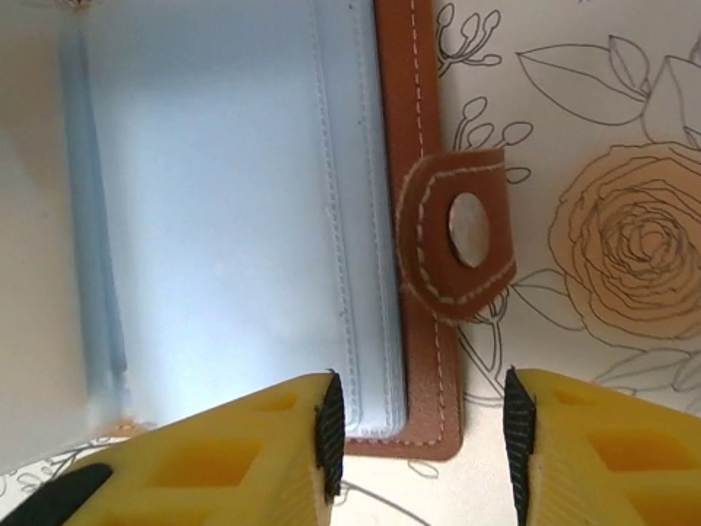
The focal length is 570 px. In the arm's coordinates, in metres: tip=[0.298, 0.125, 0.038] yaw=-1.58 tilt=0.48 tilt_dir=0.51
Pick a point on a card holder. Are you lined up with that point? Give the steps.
Card holder: at (411, 50)
Spot straight below the gripper: (451, 352)
Offset right in the image ≈ -0.007 m
Offset up in the image ≈ 0.061 m
Image right, in the arm's axes = (cos(yaw), sin(yaw)) = (cos(-1.58), sin(-1.58)) = (-0.009, -1.000)
Image up, in the arm's axes = (-sin(yaw), cos(yaw)) = (1.000, -0.009)
Move = offset right × image right + offset up × image up = -0.007 × (-0.009, -1.000) + 0.061 × (1.000, -0.009) = (0.061, 0.006) m
Goal = tip + move = (0.298, 0.125) + (0.061, 0.006) = (0.359, 0.131) m
Length of the move = √(0.061² + 0.006²) = 0.061 m
Lined up (within 0.02 m)? 0.061 ≥ 0.02, so no
